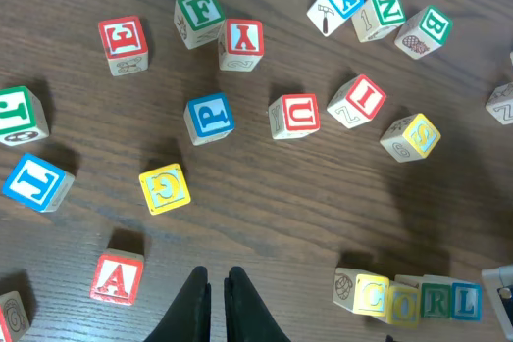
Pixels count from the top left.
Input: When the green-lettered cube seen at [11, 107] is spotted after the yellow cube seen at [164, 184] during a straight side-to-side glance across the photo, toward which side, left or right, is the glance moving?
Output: Left
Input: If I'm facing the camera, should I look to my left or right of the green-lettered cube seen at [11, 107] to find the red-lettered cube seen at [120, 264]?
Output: Left
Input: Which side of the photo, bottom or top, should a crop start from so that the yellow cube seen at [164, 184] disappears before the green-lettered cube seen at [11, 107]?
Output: Bottom
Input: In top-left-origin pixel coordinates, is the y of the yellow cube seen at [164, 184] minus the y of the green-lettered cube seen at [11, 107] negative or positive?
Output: Positive
